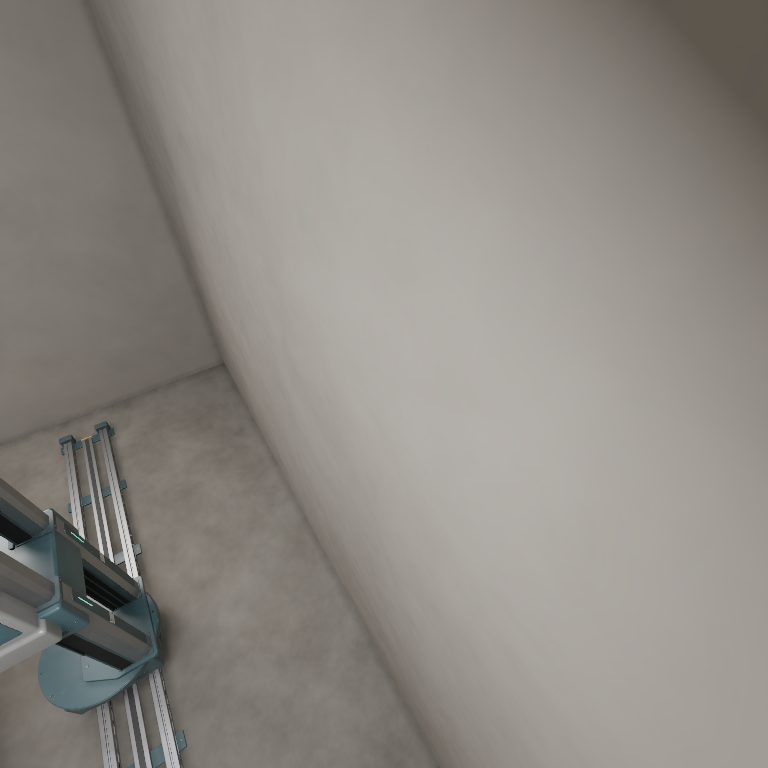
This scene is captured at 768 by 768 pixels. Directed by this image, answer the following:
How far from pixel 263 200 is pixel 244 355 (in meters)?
1.205

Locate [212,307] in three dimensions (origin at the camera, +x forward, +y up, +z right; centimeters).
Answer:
(222.0, 40.5, -90.9)

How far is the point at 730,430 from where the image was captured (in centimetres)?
19.9

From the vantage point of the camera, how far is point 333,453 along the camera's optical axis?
3.319ft

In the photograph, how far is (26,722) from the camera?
1.694 m

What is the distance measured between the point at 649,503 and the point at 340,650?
1.991 metres

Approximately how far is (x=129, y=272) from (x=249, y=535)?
1.637 meters

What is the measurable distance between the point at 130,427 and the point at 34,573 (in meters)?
1.766

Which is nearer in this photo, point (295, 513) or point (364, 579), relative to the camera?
point (364, 579)

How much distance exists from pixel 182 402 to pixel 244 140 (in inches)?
100.63

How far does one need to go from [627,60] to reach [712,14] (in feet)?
0.103

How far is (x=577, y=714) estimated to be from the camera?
1.475 ft

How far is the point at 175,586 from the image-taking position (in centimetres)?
205.3

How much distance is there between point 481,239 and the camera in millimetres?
293

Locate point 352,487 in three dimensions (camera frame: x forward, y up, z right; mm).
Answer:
(977, -241, -73)

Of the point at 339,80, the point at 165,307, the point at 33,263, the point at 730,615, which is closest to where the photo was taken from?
the point at 730,615

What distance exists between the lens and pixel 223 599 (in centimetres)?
201.3

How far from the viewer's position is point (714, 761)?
0.975 feet

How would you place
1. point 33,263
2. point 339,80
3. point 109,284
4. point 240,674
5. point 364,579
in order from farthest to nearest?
point 109,284
point 33,263
point 240,674
point 364,579
point 339,80

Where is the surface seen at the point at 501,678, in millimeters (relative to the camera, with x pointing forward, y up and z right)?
(612, -430, 172)

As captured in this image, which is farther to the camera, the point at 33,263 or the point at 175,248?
the point at 175,248

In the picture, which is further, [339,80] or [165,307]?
[165,307]

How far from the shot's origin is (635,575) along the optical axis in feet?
0.958
